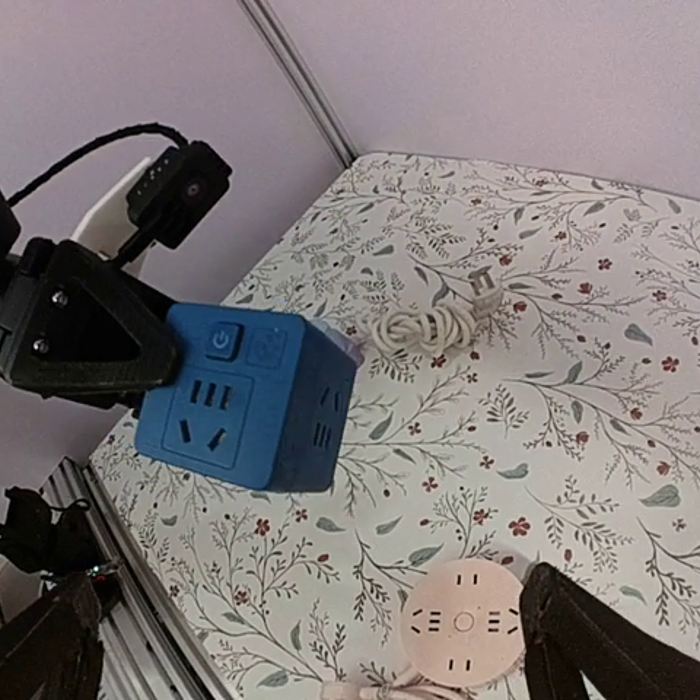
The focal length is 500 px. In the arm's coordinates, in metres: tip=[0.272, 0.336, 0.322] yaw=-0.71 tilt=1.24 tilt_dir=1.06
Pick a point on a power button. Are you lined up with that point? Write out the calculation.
Power button: pixel (222, 346)
Spot straight below the gripper: (519, 669)
Error right in the image ≈ -0.034 m
Error up in the image ≈ 0.092 m
Image right, in the arm's axes = (cos(yaw), sin(yaw)) = (cos(-0.71), sin(-0.71)) = (0.758, -0.652)
Image up, in the arm's axes = (-sin(yaw), cos(yaw)) = (0.652, 0.758)
Move = error right × image right + error up × image up = -0.034 × (0.758, -0.652) + 0.092 × (0.652, 0.758) = (0.034, 0.092) m
Goal = tip + move = (0.272, 0.336) + (0.034, 0.092) = (0.306, 0.428) m
Length of the move = √(0.034² + 0.092²) = 0.098 m
Lined up (within 0.02 m)? 0.098 ≥ 0.02, so no
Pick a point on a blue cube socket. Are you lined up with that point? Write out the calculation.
Blue cube socket: pixel (251, 416)
Spot straight below the gripper: (519, 669)
Error right in the image ≈ -0.030 m
Error up in the image ≈ 0.069 m
Image right, in the arm's axes = (cos(yaw), sin(yaw)) = (cos(-0.71), sin(-0.71)) = (0.758, -0.652)
Image up, in the arm's axes = (-sin(yaw), cos(yaw)) = (0.652, 0.758)
Move = error right × image right + error up × image up = -0.030 × (0.758, -0.652) + 0.069 × (0.652, 0.758) = (0.022, 0.072) m
Goal = tip + move = (0.272, 0.336) + (0.022, 0.072) = (0.294, 0.408) m
Length of the move = √(0.022² + 0.072²) = 0.075 m
Lined up (within 0.02 m)? 0.075 ≥ 0.02, so no
